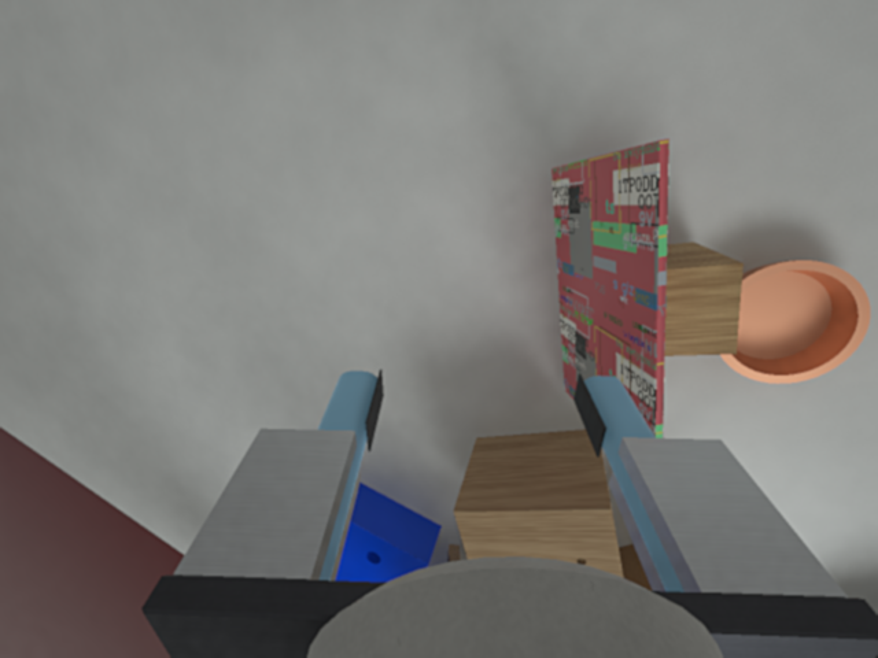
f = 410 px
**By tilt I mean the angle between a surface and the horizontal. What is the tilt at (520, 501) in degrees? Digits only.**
90

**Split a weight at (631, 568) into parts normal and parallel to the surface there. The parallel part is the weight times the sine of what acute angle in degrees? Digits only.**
90

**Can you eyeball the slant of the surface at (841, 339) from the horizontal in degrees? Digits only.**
76

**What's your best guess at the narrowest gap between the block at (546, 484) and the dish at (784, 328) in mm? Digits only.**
87

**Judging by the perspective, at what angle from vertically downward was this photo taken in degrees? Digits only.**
25

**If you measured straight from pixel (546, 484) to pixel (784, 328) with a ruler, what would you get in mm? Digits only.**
161

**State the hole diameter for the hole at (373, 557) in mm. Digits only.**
13

